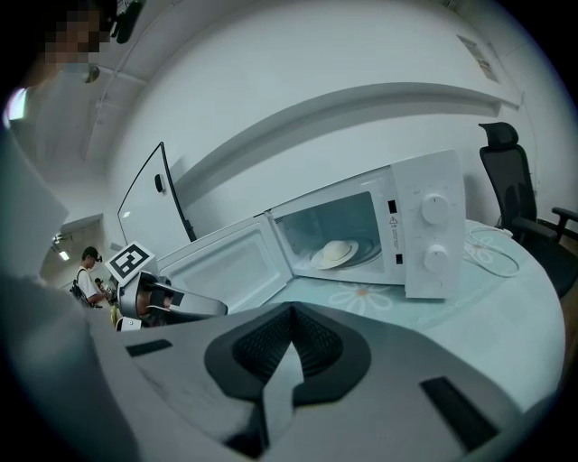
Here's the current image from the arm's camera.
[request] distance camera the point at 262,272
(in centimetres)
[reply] 40.1 cm
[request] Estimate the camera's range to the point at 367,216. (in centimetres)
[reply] 46.1 cm
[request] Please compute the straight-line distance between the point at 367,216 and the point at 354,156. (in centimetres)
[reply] 47.2 cm
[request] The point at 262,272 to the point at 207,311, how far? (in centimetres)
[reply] 25.8 cm
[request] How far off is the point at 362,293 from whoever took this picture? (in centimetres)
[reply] 28.9 cm
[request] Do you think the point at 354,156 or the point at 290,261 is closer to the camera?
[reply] the point at 290,261
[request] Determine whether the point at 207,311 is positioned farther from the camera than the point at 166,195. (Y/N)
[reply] N
